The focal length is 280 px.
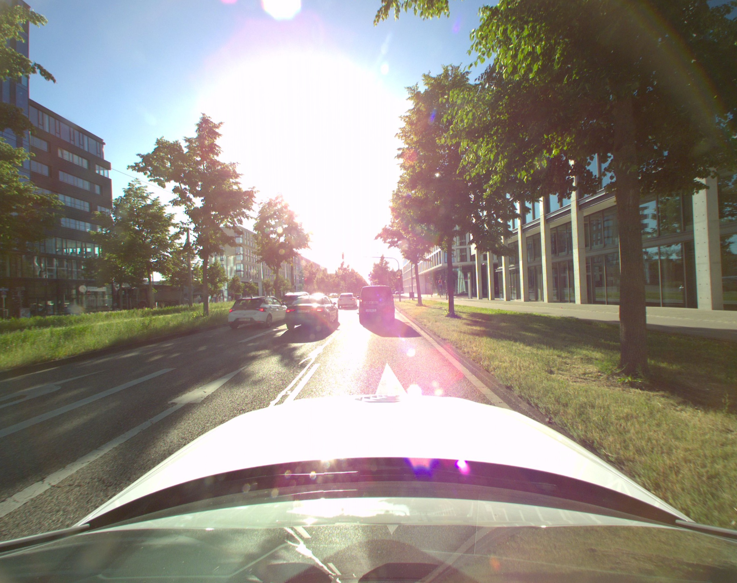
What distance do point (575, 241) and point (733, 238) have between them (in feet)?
51.1

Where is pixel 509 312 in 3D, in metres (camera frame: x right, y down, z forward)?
(7.95, 1.28, 16.10)

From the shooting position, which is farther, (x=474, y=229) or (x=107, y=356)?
(x=474, y=229)

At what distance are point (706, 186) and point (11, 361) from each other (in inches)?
590

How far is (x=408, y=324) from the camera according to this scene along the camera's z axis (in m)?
12.5

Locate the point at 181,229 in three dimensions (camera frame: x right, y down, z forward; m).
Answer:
(-9.10, -2.80, 13.04)

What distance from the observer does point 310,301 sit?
1129cm

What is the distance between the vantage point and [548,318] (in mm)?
11622

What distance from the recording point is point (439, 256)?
62173 mm

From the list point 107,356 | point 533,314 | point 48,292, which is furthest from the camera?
point 48,292

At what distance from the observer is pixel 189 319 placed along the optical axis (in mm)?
12165

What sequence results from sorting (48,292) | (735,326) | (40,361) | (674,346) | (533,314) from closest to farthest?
(674,346), (40,361), (735,326), (533,314), (48,292)

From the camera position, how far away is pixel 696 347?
581 centimetres

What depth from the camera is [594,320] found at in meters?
10.6

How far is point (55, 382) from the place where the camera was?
17.5 ft

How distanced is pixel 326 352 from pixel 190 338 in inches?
263

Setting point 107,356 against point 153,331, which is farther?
point 153,331

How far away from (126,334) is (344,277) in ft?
230

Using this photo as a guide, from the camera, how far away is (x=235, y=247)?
49.1ft

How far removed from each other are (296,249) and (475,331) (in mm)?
18295

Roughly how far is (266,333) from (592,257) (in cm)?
2603

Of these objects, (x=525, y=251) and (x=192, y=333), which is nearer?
(x=192, y=333)

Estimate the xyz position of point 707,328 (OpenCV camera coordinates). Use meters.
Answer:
(9.64, 1.10, 7.98)
